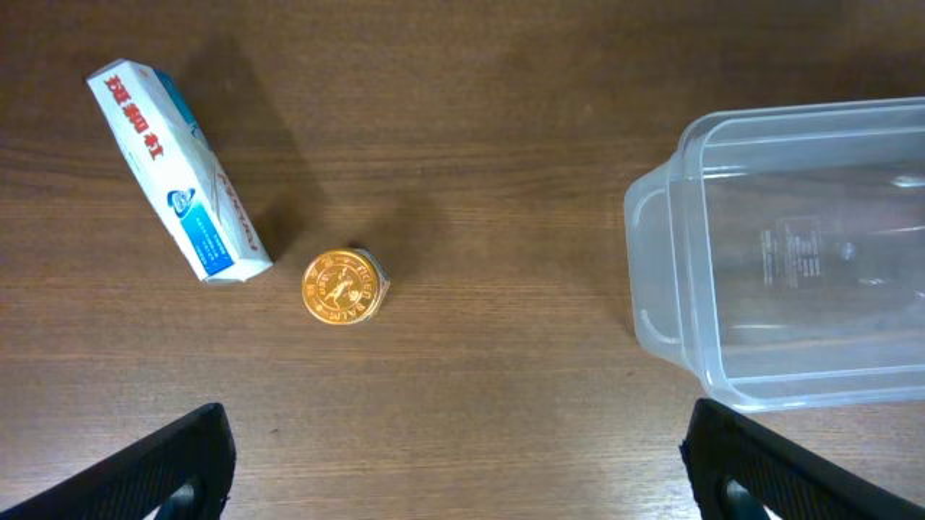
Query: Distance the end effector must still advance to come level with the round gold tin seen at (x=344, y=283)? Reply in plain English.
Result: The forward offset of the round gold tin seen at (x=344, y=283) from the gripper's fingertips along the gripper's axis is 13.7 cm.
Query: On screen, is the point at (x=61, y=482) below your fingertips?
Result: Yes.
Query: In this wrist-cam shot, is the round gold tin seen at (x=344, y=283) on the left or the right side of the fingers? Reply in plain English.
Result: Horizontally, the round gold tin seen at (x=344, y=283) is offset from the gripper to the left.
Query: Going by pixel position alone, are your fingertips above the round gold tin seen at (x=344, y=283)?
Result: No.
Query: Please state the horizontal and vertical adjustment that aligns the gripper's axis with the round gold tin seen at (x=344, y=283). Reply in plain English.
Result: To center the round gold tin seen at (x=344, y=283) on the tool axis, the gripper moves 6.0 cm left and 4.2 cm down.
